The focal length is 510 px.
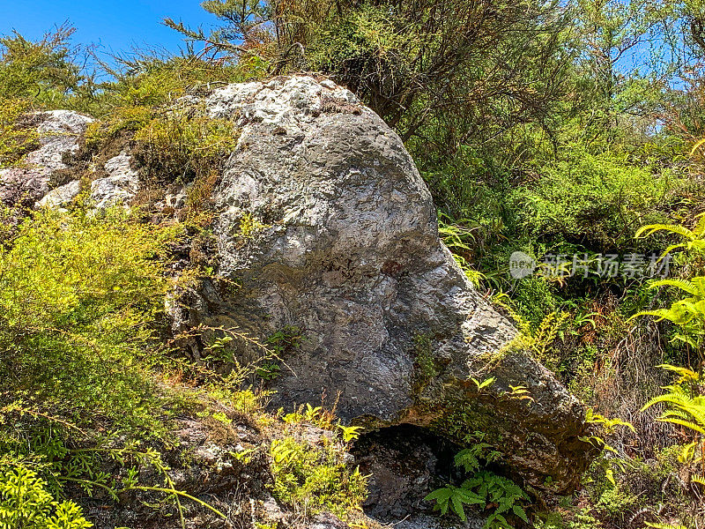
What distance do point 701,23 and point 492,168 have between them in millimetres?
3745

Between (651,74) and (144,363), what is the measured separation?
28.8 ft

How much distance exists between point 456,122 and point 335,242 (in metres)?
3.21

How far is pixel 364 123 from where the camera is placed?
3.90 metres

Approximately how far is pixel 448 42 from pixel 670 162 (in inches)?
128

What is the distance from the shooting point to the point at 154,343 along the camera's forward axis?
11.3 ft

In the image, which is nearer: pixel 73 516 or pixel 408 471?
pixel 73 516

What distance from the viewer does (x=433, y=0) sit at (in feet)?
17.3

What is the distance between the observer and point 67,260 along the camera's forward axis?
8.25 ft

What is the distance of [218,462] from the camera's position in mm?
2803

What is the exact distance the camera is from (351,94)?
13.6 ft

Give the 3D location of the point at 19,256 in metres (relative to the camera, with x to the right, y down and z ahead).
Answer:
(-1.49, -0.04, 2.31)

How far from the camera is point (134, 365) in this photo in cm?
261

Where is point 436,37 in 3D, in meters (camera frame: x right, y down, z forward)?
(0.87, -2.34, 5.31)

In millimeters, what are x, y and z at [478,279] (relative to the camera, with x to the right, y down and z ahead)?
(1201, 147, 4918)

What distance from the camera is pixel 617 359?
5227mm

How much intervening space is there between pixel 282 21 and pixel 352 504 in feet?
15.1

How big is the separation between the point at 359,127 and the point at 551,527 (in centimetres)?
351

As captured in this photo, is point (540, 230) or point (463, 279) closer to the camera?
point (463, 279)

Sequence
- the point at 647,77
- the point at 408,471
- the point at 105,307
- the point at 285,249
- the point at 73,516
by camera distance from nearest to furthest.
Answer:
1. the point at 73,516
2. the point at 105,307
3. the point at 285,249
4. the point at 408,471
5. the point at 647,77

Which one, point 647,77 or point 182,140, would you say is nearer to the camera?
point 182,140

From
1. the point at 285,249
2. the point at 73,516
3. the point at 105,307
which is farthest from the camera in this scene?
the point at 285,249

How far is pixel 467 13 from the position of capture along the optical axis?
5.38 meters
